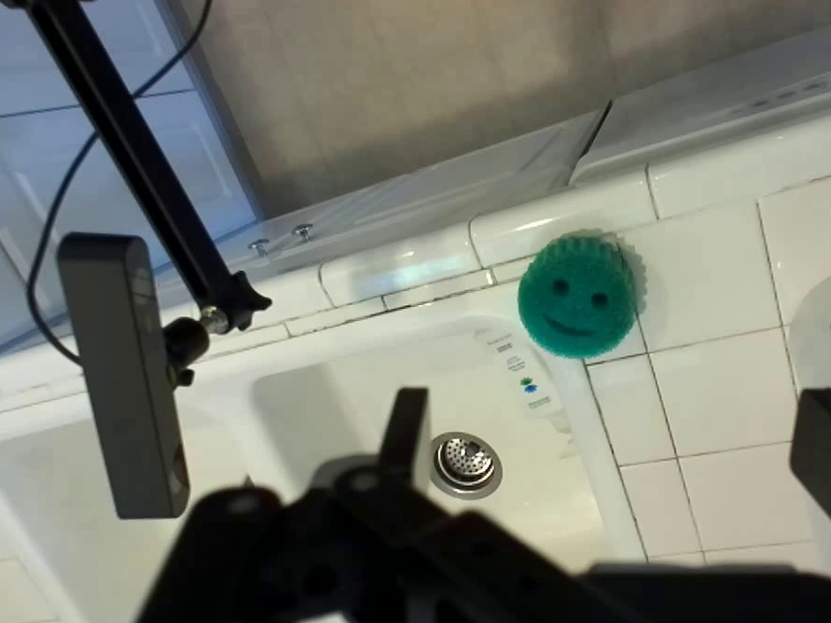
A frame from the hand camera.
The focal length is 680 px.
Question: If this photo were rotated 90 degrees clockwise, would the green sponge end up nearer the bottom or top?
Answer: bottom

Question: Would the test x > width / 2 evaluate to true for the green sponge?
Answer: yes

